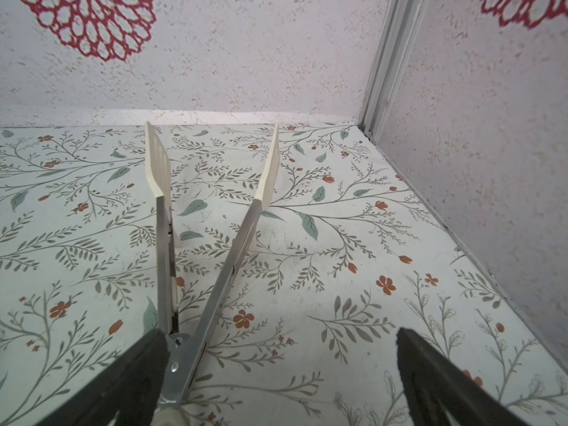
Please report the distance between the lens and the spot at (319, 219). I need it in millimetres. Tell me briefly. -> Around 268 millimeters.
At what distance from the camera does the spot at (426, 360) appear? I need it in millimetres. Tell me briefly. -> 78 millimeters from the camera.
What's farther from the viewpoint: the spot at (238, 77) or the spot at (442, 43)? Tell me briefly. -> The farther one is the spot at (238, 77).
From where this photo was taken, how far away is the spot at (31, 376)? I need it in millimetres. Tell me briefly. -> Maybe 152 millimeters.
The spot at (511, 76) is how far from the camera? I need it in millimetres. Tell me briefly. -> I'd estimate 255 millimeters.
Quick check: how far is the spot at (442, 43) from the spot at (31, 376)? I need it in millimetres. Tell me briefly. -> roughly 533 millimeters
distance from the spot at (426, 360) to the spot at (511, 76)? I need it in millimetres. Tell me briefly. -> Estimated: 324 millimeters.
Distance of the spot at (319, 219) relative to the spot at (238, 77)? I need it in millimetres. Tell me briefly. -> Approximately 298 millimeters.
